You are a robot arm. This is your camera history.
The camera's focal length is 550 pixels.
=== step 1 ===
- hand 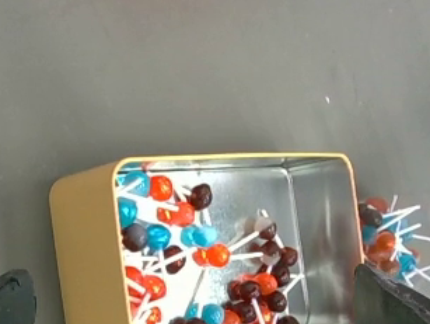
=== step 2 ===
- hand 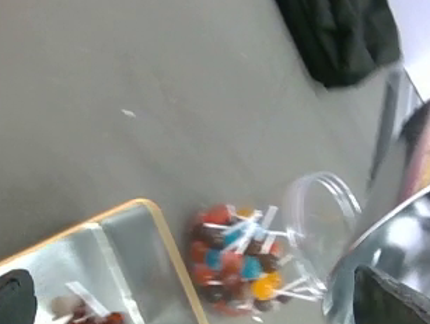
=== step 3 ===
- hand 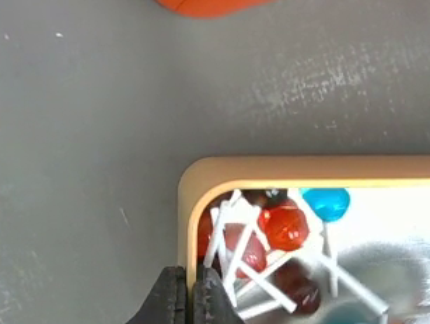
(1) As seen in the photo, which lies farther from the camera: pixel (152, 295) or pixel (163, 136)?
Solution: pixel (163, 136)
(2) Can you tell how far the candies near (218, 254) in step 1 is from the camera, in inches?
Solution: about 12.3 inches
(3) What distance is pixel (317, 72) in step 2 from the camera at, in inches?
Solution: about 24.7 inches
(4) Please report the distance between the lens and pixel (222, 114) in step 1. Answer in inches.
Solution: about 13.9 inches
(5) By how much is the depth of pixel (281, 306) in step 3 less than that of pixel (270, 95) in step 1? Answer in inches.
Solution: 8.6 inches
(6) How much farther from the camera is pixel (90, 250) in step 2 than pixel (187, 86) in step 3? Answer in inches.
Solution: 5.8 inches
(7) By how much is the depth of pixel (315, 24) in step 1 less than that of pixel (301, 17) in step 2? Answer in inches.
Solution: 6.2 inches
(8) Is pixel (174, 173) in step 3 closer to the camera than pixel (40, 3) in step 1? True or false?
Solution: true
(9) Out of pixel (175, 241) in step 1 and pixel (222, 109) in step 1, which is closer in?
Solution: pixel (175, 241) in step 1
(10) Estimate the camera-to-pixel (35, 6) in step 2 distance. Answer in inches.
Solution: about 13.6 inches
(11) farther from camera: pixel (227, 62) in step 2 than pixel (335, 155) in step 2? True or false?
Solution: false
